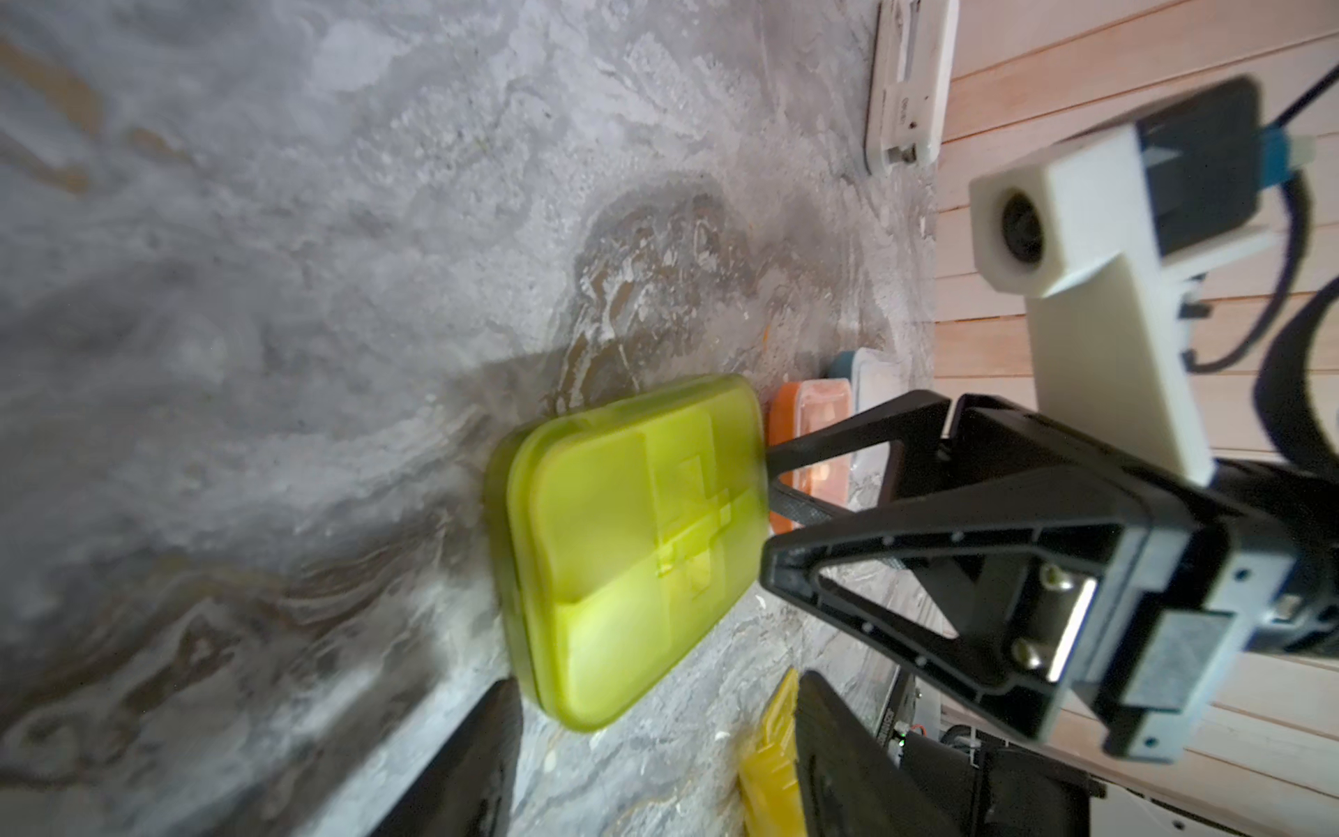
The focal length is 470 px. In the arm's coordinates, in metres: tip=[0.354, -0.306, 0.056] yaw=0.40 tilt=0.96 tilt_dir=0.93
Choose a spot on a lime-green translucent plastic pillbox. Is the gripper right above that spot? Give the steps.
Lime-green translucent plastic pillbox: pixel (623, 551)
Where the gripper would land: (597, 663)
Offset right in the image ≈ 0.008 m
Offset up in the image ≈ 0.023 m
Image right, in the arm's axes = (cos(yaw), sin(yaw)) = (cos(0.40), sin(0.40)) = (0.921, 0.389)
Image up, in the arm's axes = (-sin(yaw), cos(yaw)) = (-0.389, 0.921)
Move = offset right × image right + offset up × image up = 0.008 × (0.921, 0.389) + 0.023 × (-0.389, 0.921) = (-0.002, 0.024) m
Target = tip + move = (0.354, -0.306) + (-0.002, 0.024) = (0.352, -0.282) m
Distance to move = √((-0.002)² + 0.024²) = 0.024 m
Lined up (within 0.02 m)? 0.024 ≥ 0.02, so no
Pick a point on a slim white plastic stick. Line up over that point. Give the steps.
Slim white plastic stick: pixel (909, 80)
Where the gripper would land: (597, 663)
Offset right in the image ≈ 0.240 m
Offset up in the image ≈ 0.233 m
Image right, in the arm's axes = (cos(yaw), sin(yaw)) = (cos(0.40), sin(0.40)) = (0.921, 0.389)
Image up, in the arm's axes = (-sin(yaw), cos(yaw)) = (-0.389, 0.921)
Move = offset right × image right + offset up × image up = 0.240 × (0.921, 0.389) + 0.233 × (-0.389, 0.921) = (0.130, 0.308) m
Target = tip + move = (0.354, -0.306) + (0.130, 0.308) = (0.484, 0.002) m
Distance to move = √(0.130² + 0.308²) = 0.334 m
Lined up to begin with (within 0.02 m)? 0.334 ≥ 0.02, so no
